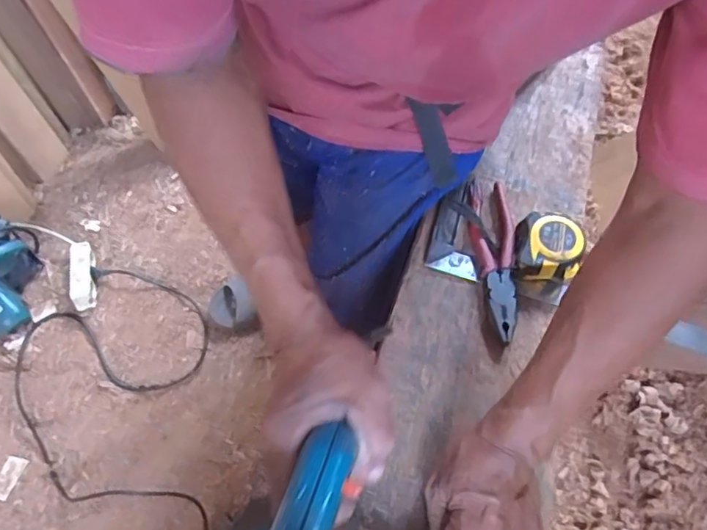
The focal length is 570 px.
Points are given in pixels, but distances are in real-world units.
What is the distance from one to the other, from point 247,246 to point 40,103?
1.364 m

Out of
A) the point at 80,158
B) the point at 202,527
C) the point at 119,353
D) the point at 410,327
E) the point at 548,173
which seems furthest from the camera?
the point at 80,158

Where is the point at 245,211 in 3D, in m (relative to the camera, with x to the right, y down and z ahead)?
(-0.075, -0.037, 0.396)

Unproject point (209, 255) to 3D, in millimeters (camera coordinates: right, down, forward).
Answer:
(-333, -21, 1320)

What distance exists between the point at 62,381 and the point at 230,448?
36.2cm

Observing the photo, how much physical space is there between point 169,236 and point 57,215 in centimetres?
28.0

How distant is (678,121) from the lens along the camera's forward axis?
30.5 cm

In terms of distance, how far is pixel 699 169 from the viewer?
1.047 feet

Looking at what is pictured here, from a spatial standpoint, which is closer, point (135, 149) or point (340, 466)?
point (340, 466)

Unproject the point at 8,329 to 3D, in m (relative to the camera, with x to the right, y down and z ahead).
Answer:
(-0.705, 0.133, 1.161)

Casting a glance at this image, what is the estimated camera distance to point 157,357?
3.847 feet

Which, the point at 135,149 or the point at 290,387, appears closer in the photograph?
the point at 290,387

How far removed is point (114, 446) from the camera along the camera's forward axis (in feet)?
3.514

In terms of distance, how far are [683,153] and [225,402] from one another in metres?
0.997

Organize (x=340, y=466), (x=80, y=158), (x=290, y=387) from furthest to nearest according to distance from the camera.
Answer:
1. (x=80, y=158)
2. (x=290, y=387)
3. (x=340, y=466)

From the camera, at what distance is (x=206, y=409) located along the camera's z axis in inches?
44.47

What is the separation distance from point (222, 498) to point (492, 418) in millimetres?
748

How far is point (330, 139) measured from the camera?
627mm

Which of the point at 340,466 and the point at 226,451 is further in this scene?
the point at 226,451

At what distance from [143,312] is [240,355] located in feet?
0.757

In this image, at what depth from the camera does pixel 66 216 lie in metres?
1.350

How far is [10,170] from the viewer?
1.372 metres

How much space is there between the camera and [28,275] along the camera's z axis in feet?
3.888
